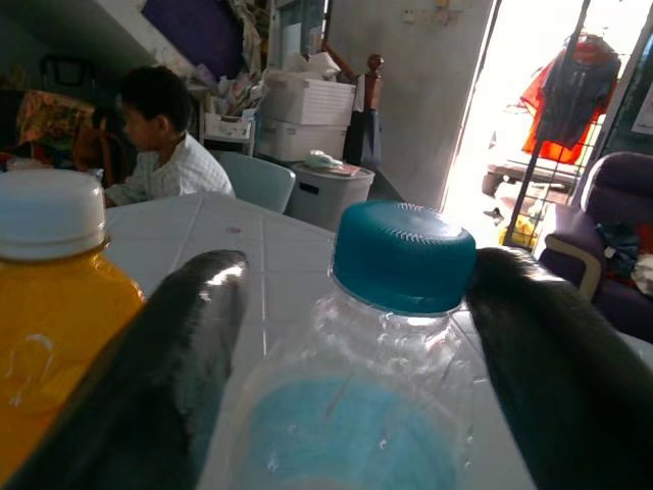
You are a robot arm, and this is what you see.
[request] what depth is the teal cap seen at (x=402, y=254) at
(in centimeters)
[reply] 8.4cm
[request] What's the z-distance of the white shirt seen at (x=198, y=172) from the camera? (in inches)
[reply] 47.2in
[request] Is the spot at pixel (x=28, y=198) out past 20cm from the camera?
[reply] nope
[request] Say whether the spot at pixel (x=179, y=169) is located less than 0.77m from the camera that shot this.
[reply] nope
